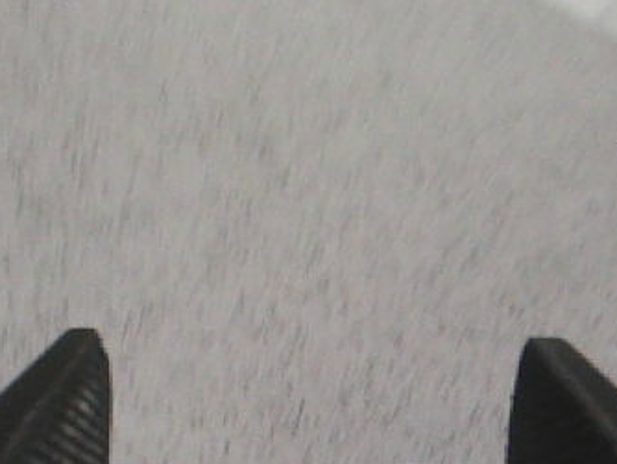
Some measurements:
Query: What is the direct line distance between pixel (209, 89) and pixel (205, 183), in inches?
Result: 1.8in
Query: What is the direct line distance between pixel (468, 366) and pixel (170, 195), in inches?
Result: 4.8in
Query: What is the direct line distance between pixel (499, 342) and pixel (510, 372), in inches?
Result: 0.5in
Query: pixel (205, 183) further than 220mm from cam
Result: Yep
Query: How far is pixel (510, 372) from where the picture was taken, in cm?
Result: 33.8cm
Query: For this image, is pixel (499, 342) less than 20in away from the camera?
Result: Yep
